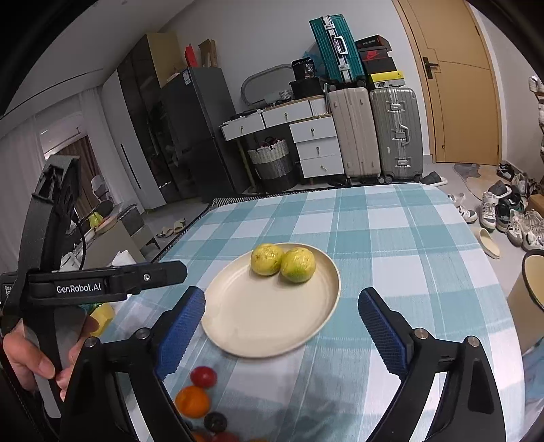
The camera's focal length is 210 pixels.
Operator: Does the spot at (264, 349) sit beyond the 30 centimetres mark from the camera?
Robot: no
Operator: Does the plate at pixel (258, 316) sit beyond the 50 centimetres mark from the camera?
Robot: no
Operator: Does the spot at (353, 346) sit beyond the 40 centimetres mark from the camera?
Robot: no
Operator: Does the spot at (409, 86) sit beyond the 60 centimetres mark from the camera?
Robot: yes
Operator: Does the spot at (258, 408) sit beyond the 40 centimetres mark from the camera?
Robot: no
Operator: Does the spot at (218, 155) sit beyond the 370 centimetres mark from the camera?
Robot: no
